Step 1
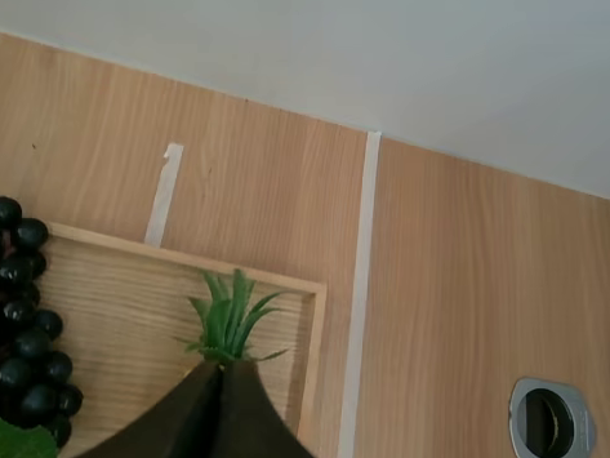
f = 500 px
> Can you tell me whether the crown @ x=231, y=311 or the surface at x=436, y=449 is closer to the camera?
the crown @ x=231, y=311
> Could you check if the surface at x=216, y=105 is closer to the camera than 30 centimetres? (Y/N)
N
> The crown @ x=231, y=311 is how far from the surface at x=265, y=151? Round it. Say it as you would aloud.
sixteen centimetres
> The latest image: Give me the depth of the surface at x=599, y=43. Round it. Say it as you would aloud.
thirty-three centimetres
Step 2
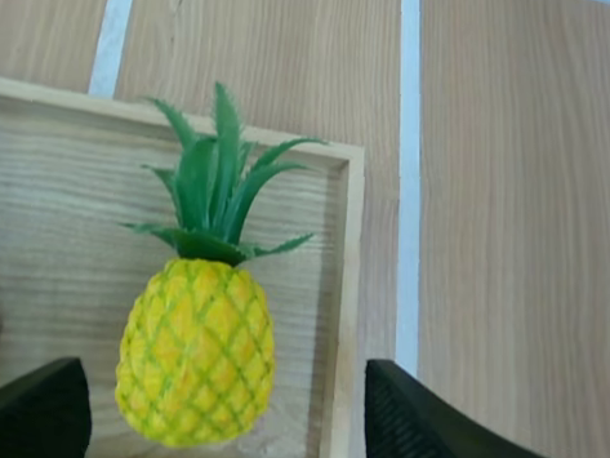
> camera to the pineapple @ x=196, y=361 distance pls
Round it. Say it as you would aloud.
sixteen centimetres
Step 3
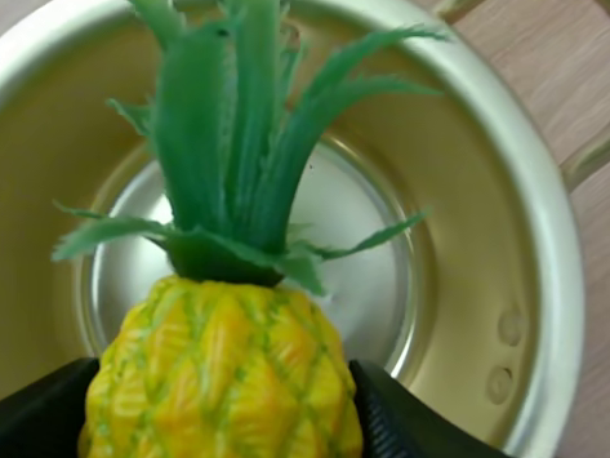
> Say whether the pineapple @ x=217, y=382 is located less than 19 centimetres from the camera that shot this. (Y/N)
Y
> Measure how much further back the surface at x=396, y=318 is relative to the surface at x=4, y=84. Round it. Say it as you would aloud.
six centimetres
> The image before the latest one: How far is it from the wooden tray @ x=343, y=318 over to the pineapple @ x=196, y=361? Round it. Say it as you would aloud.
eight centimetres
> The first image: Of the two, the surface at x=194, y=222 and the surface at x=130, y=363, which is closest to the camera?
the surface at x=130, y=363
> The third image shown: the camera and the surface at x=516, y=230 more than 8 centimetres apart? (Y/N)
Y
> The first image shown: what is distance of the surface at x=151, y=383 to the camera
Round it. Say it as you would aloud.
thirty-three centimetres
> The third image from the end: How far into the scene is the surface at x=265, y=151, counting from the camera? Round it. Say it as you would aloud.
forty-two centimetres
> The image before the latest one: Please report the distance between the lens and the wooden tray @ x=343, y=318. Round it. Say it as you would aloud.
twenty-two centimetres
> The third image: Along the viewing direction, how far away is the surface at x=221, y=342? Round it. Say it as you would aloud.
eight centimetres
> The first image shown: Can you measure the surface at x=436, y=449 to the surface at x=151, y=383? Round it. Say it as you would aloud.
twenty-two centimetres
